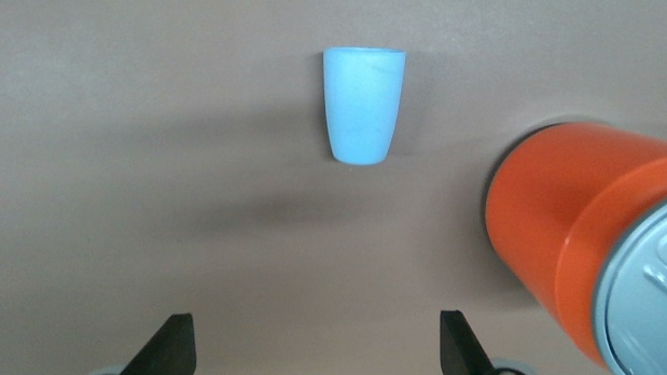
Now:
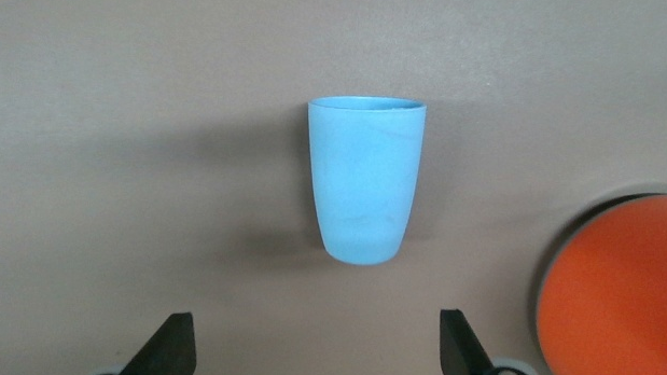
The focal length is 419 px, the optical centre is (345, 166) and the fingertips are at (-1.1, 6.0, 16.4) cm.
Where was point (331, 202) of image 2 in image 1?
[338, 118]
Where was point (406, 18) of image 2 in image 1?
out of view
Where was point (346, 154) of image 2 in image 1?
[349, 83]
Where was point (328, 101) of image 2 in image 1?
[337, 48]
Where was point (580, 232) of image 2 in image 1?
[517, 149]
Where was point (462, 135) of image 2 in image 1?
[434, 77]
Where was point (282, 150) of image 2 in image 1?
[303, 88]
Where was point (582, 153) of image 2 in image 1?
[521, 92]
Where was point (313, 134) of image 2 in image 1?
[326, 70]
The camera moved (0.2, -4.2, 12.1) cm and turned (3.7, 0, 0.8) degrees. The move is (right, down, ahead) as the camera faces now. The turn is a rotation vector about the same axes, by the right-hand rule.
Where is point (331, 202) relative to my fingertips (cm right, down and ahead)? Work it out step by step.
Match in image 1: (338, 118)
Lens distortion: small
With the camera's turn undone = (338, 118) rotated by (-3.7, 0, -0.8) degrees = (338, 145)
Disparity in y = 145 - 202 = -57 px
Pixels from centre = 145 - 166 = -21 px
Depth = (focal length · move down - pixels from centre · move ahead) / disparity = (419 · (-4.2) - (-21) · 12.1) / (-57) = (-1759.8 - (-254.1)) / (-57) = -1505.7 / (-57) = 26.4 cm
Right of the camera = (x - centre x) · depth / focal length = (331 - 345) · 26.4 / 419 = -0.9 cm
Down from the camera = (y - centre y) · depth / focal length = (202 - 166) · 26.4 / 419 = 2.3 cm
Offset = (right, down, depth) - fingertips = (-0.9, 2.3, 26.4) - (-1.1, 6.0, 16.4) = (0.2, -3.7, 10.0) cm
Between the fingers? no
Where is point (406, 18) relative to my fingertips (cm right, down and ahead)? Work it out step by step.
Match in image 1: out of view, so can't triangulate
Depth by eye ≈ 29.7 cm
Right of the camera = (x - centre x) · depth / focal length = (406 - 345) · 29.7 / 419 = 4.3 cm
Down from the camera = (y - centre y) · depth / focal length = (18 - 166) · 29.7 / 419 = -10.5 cm
Offset = (right, down, depth) - fingertips = (4.3, -10.5, 29.7) - (-1.1, 6.0, 16.4) = (5.4, -16.5, 13.3) cm
Between the fingers? no
